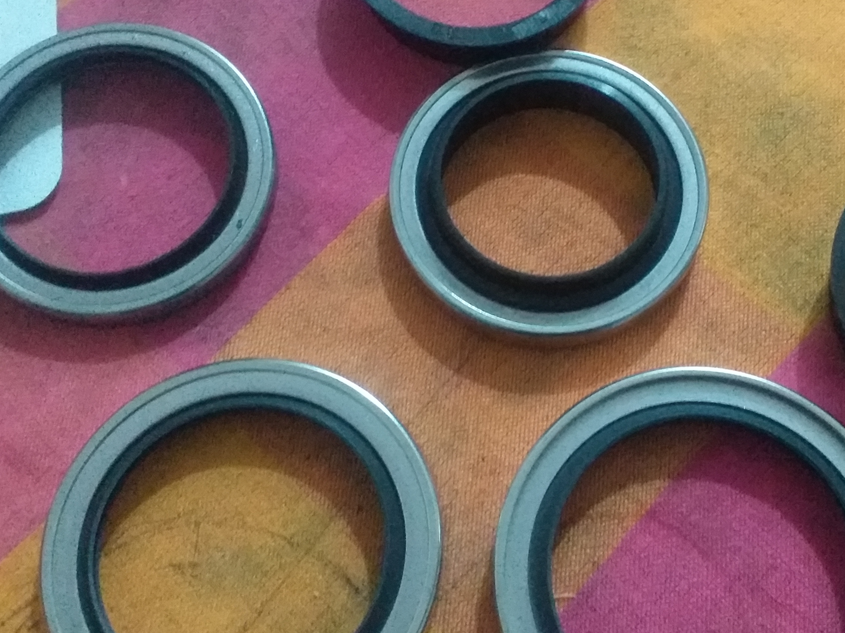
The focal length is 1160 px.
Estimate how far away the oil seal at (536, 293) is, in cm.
26.1
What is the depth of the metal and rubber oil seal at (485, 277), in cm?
26.1
